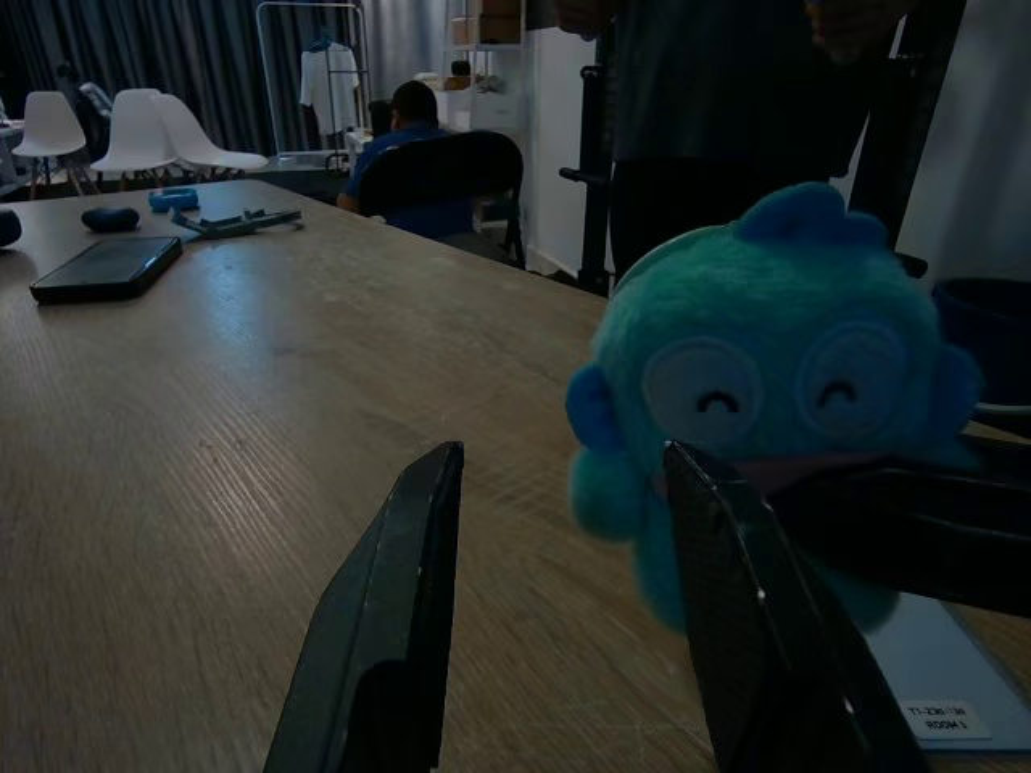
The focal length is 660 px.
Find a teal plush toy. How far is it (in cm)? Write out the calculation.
Position in the image: (770, 342)
Endpoints: (570, 493), (924, 294)
Size in the image = √((924 − 570)² + (493 − 294)²) = 406 px
Physical size ≈ 8.5 cm
Distance from the camera = focal length × physical size ÷ size in the image = 660 × 8.5 ÷ 406 = 13.8 cm
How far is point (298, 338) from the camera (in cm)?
44.9
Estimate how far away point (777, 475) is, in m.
0.14
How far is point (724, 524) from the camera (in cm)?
8.5
